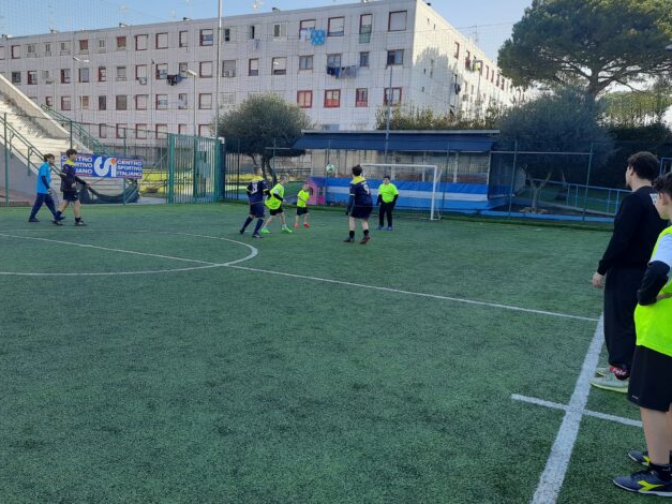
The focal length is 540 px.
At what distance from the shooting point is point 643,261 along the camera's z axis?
462 cm

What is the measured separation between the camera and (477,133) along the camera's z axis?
104 ft

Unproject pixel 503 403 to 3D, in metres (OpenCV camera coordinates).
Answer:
(1.32, 1.20, 4.34)

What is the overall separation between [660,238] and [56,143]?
29.6m

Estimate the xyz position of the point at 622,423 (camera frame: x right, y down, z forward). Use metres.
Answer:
(2.14, 1.28, 4.15)

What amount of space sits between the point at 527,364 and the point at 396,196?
12797 millimetres

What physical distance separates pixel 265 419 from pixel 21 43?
7272 cm

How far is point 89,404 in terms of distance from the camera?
390 cm

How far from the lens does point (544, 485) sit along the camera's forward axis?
126 inches

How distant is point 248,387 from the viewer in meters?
4.36

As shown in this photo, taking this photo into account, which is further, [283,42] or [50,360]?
[283,42]

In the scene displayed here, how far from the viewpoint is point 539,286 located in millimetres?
9156

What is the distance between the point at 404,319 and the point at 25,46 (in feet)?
232

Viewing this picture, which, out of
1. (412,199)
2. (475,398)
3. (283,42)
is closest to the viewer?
(475,398)

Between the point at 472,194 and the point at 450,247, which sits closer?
the point at 450,247

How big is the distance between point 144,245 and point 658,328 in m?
10.6

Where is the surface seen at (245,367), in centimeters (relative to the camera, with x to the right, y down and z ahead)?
(-81, 103, 480)

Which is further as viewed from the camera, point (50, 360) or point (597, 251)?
point (597, 251)

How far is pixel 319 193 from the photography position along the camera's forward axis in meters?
28.1

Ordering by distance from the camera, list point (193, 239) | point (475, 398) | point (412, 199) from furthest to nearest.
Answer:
point (412, 199), point (193, 239), point (475, 398)

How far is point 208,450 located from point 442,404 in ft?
6.06

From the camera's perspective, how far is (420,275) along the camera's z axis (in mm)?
9723

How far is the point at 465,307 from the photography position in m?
7.41
